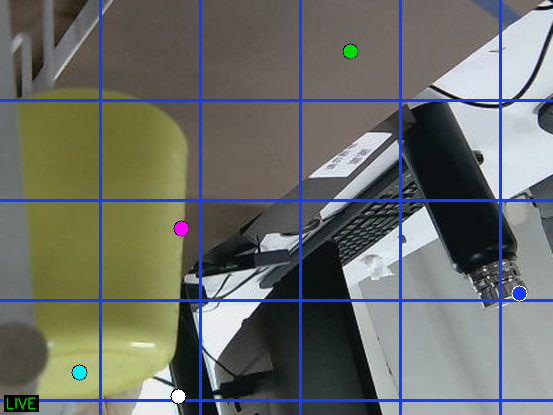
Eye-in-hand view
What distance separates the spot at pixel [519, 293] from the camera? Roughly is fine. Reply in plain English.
Its depth is about 585 millimeters.
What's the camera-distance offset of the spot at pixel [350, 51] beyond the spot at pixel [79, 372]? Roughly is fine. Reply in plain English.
Roughly 171 millimeters farther from the camera.
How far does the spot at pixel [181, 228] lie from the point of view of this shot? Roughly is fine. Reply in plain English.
It's roughly 204 millimeters from the lens.
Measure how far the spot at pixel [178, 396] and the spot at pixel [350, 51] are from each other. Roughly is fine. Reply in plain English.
Around 516 millimeters.
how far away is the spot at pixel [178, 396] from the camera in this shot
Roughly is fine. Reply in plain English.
I'd say 719 millimeters.
